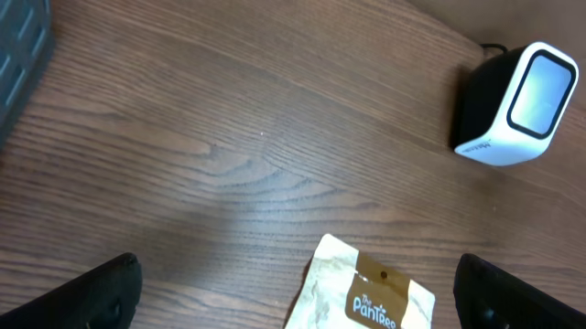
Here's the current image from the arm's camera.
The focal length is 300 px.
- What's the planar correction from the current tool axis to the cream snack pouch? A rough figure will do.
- right: 62 millimetres, then down: 166 millimetres
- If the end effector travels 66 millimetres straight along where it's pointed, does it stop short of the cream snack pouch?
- yep
